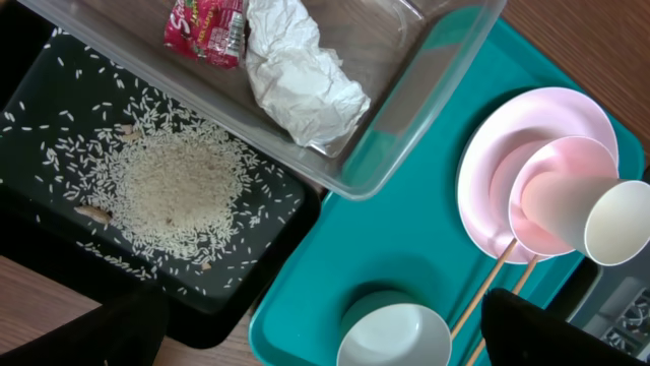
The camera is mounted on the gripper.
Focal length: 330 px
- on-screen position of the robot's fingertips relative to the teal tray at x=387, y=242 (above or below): below
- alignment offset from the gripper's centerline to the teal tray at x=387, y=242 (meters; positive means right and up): 0.065, -0.137
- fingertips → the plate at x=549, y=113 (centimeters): 35.3
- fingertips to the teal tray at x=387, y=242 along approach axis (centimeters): 21.6
